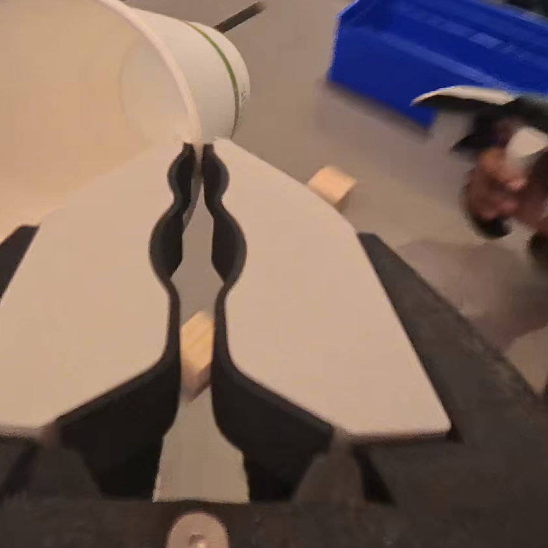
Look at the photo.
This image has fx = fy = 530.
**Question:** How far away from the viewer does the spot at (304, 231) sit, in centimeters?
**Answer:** 9.7 cm

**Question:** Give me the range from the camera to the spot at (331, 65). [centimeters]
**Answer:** 73.3 cm

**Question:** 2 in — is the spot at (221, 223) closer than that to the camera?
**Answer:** no

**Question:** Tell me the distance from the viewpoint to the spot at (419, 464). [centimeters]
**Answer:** 6.8 cm

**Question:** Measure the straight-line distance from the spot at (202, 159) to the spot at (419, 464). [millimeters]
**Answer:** 82 mm

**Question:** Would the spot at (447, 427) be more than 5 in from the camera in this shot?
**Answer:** no

